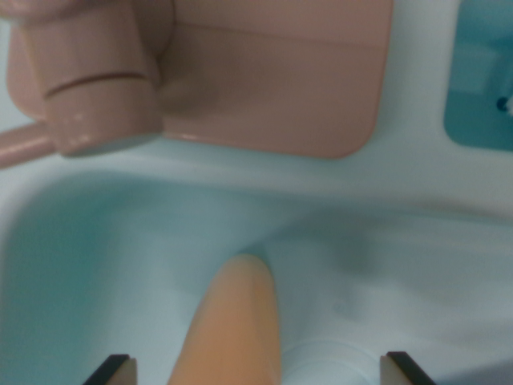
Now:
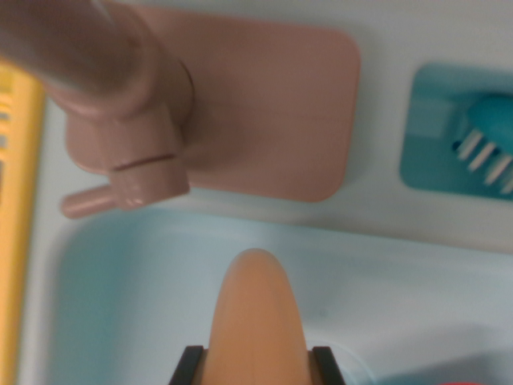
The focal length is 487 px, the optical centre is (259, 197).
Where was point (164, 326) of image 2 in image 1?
[147, 326]
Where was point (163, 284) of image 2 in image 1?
[145, 276]
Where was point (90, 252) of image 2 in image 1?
[50, 234]
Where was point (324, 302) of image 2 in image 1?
[337, 296]
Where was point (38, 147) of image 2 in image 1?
out of view
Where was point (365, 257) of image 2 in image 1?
[387, 242]
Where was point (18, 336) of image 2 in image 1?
out of view
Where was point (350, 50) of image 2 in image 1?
out of view
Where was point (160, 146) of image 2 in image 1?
[119, 58]
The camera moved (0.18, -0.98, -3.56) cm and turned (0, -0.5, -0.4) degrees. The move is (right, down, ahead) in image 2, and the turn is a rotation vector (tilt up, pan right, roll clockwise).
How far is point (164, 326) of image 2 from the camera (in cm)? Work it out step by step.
Match in image 1: (147, 326)
Lens distortion: small
Corrected for the turn = (147, 326) rotated by (0, 0.5, 0.4) degrees = (151, 325)
Parallax in x = 151 - 164 = -13 px
Pixels from centre = 151 - 259 = -108 px
Depth = (focal length * move right - pixels from centre * move ahead) / parallax = (487 * 0.18 - (-108) * (-3.56)) / (-13) = (87.66 - 384.48) / (-13) = -296.82 / (-13) = 22.8 cm
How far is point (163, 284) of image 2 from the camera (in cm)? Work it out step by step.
Match in image 1: (145, 276)
Lens distortion: small
Corrected for the turn = (145, 276) rotated by (0, 0.5, 0.4) degrees = (149, 275)
Parallax in x = 149 - 163 = -14 px
Pixels from centre = 149 - 259 = -110 px
Depth = (focal length * move right - pixels from centre * move ahead) / parallax = (487 * 0.18 - (-110) * (-3.56)) / (-14) = (87.66 - 391.6) / (-14) = -303.94 / (-14) = 21.7 cm
